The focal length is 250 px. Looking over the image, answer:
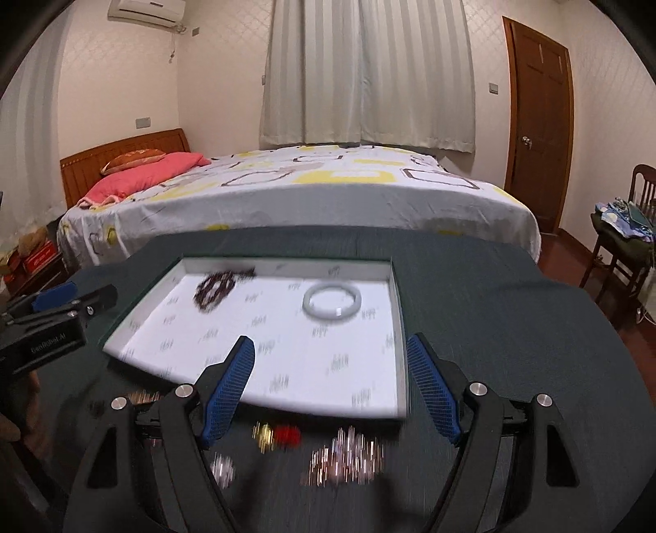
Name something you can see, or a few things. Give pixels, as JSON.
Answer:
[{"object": "dark brown bead bracelet", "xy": [215, 289]}, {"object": "shallow white tray", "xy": [393, 294]}, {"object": "pale bangle", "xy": [332, 301]}]

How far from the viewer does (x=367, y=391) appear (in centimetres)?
19.7

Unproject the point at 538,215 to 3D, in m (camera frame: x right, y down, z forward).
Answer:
(1.931, -0.558, 1.705)

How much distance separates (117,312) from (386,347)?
0.39 metres

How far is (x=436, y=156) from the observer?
1648mm

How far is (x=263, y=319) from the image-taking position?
0.913 feet

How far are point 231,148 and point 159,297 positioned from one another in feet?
6.58

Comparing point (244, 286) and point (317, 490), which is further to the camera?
point (244, 286)

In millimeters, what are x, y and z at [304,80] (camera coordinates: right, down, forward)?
(-195, -1425, 1434)

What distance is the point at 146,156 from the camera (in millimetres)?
1097

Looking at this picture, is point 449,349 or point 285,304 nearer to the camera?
point 449,349

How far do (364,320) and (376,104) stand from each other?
1767 millimetres

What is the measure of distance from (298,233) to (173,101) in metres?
2.27

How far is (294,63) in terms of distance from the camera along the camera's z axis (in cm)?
136.9

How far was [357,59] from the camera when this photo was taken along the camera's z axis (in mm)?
1291

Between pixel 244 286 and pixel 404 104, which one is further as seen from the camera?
pixel 404 104

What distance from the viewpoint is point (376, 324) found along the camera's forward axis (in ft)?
0.88

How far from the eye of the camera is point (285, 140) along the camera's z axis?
1.73m
